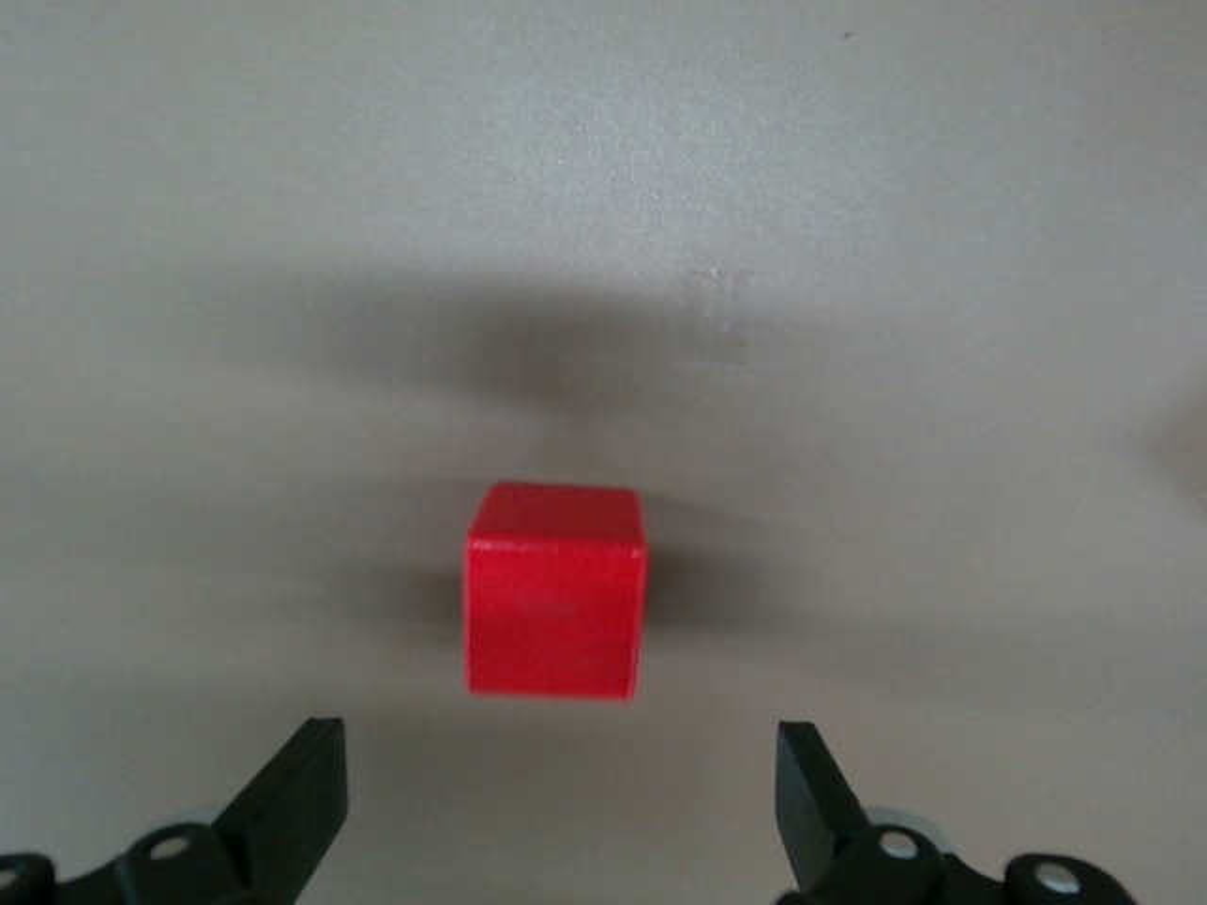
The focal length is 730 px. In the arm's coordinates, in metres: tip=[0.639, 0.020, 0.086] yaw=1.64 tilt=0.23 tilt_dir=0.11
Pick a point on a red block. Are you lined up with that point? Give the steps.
Red block: at (555, 555)
Where the gripper would land: (571, 625)
Error right in the picture ≈ -0.003 m
Error up in the picture ≈ 0.022 m
Picture right, in the arm's axes = (cos(yaw), sin(yaw)) = (cos(1.64), sin(1.64)) = (-0.069, 0.998)
Picture up, in the arm's axes = (-sin(yaw), cos(yaw)) = (-0.998, -0.069)
Move = error right × picture right + error up × picture up = -0.003 × (-0.069, 0.998) + 0.022 × (-0.998, -0.069) = (-0.022, -0.005) m
Target = tip + move = (0.639, 0.020) + (-0.022, -0.005) = (0.617, 0.015) m
Length of the move = √((-0.022)² + (-0.005)²) = 0.023 m
Lined up (within 0.02 m)? 0.023 ≥ 0.02, so no
